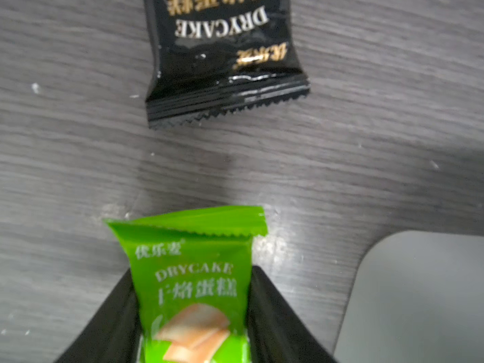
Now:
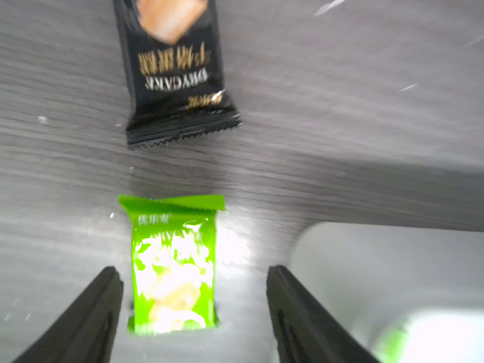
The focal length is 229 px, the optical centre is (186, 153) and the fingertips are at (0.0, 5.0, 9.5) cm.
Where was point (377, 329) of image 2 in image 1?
out of view
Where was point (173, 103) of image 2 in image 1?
[215, 60]
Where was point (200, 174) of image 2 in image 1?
[243, 164]
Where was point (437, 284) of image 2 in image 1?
out of view
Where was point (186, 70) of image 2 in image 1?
[236, 10]
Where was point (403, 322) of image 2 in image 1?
out of view
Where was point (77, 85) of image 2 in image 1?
[79, 41]
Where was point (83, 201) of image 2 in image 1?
[90, 196]
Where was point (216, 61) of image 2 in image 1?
out of view
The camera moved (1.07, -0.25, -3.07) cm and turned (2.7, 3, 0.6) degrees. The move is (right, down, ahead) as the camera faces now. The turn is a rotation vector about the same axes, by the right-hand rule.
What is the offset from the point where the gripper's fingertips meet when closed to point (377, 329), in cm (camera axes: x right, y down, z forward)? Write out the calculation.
Same point in image 1: out of view, so can't triangulate
Depth ≈ 8.7 cm
Right of the camera ≈ 7.2 cm
Down from the camera ≈ 6.3 cm
From the fingertips = (right, down, depth) - fingertips = (7.2, 6.3, 8.7) - (0.0, 5.0, 9.5) = (7.2, 1.3, -0.8) cm
Would closing now pinch that exact spot? no
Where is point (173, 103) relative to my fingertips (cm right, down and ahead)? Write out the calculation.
Same point in image 1: (215, 60)
Lens distortion: small
Without the rotation = (215, 60) rotated by (-2.7, -3, -0.6) degrees = (202, 73)
Parallax in y = 73 - 103 = -30 px
Pixels from centre = 73 - 153 = -80 px
Depth = (focal length · move down - pixels from centre · move ahead) / parallax = (229 · (-0.25) - (-80) · (-3.07)) / (-30) = (-57.25 - 245.6) / (-30) = -302.85 / (-30) = 10.1 cm
Right of the camera = (x - centre x) · depth / focal length = (173 - 186) · 10.1 / 229 = -0.6 cm
Down from the camera = (y - centre y) · depth / focal length = (103 - 153) · 10.1 / 229 = -2.2 cm
From the fingertips = (right, down, depth) - fingertips = (-0.6, -2.2, 10.1) - (0.0, 5.0, 9.5) = (-0.6, -7.2, 0.6) cm
Would closing now pinch that exact spot? no
